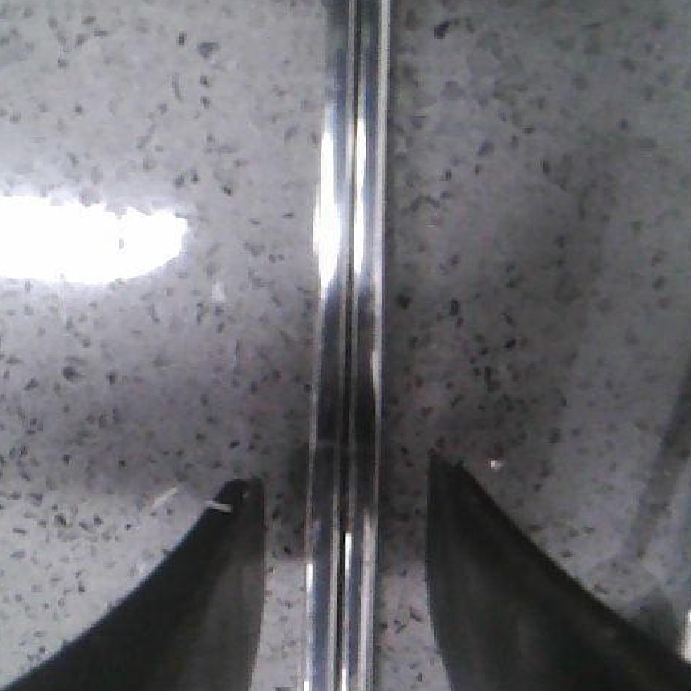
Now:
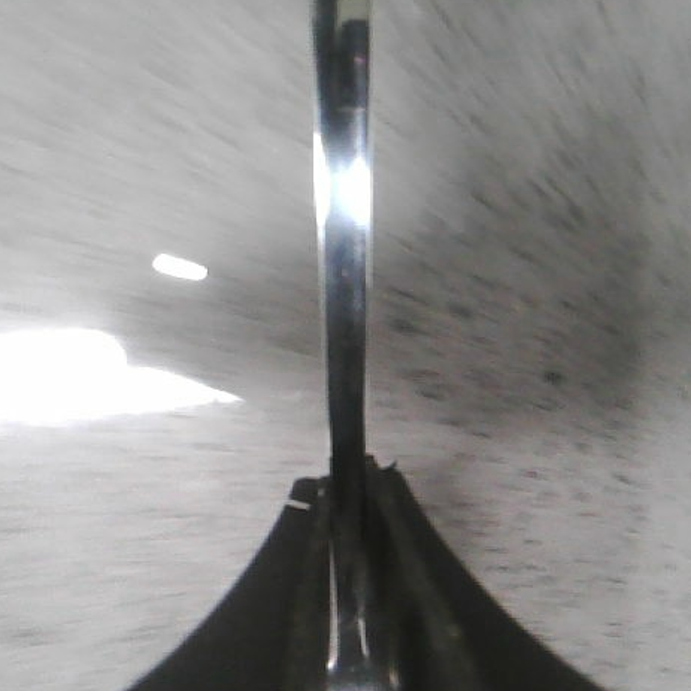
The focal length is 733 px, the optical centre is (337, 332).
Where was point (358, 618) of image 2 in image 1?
moved
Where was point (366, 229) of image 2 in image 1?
moved
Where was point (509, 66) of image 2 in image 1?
out of view
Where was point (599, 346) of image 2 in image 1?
out of view
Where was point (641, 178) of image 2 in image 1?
out of view
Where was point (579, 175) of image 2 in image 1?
out of view
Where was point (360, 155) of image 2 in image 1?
moved
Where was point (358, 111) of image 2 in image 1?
moved
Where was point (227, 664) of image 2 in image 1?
on the gripper
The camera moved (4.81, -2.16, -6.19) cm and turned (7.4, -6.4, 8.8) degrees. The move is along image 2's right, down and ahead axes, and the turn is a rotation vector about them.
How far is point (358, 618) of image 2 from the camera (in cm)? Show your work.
Match in image 1: it moved, so can't triangulate
Depth by eye ≈ 11.7 cm
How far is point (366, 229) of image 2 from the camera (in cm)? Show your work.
Match in image 1: it moved, so can't triangulate
Depth by eye ≈ 9.5 cm
